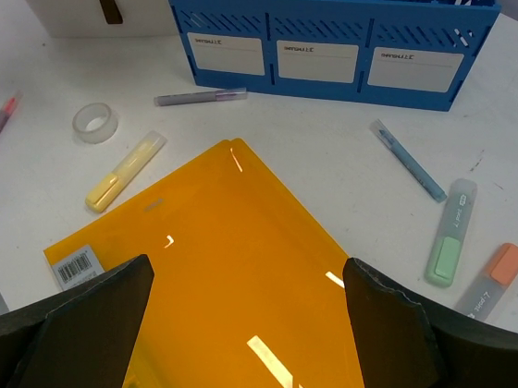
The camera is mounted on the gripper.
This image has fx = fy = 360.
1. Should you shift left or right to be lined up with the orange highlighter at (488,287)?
right
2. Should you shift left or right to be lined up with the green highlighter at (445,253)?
right
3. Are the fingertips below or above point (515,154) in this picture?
below
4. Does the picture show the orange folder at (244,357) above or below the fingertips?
below
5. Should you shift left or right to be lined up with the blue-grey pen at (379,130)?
right
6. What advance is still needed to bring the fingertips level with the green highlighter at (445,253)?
11.1 centimetres
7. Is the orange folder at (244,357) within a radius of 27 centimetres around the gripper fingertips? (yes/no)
yes
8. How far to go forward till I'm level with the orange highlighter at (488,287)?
8.2 centimetres
